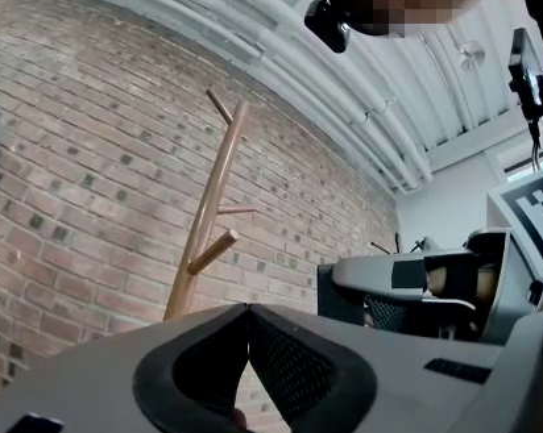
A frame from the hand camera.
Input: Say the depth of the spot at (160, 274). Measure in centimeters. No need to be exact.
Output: approximately 51 cm
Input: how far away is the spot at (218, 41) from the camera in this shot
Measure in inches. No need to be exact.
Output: approximately 38 in
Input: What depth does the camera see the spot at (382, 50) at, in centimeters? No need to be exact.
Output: approximately 112 cm
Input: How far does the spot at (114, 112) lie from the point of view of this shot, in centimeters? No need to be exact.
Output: approximately 52 cm
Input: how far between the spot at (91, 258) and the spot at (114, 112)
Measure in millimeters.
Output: approximately 508 mm
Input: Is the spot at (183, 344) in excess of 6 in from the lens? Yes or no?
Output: no
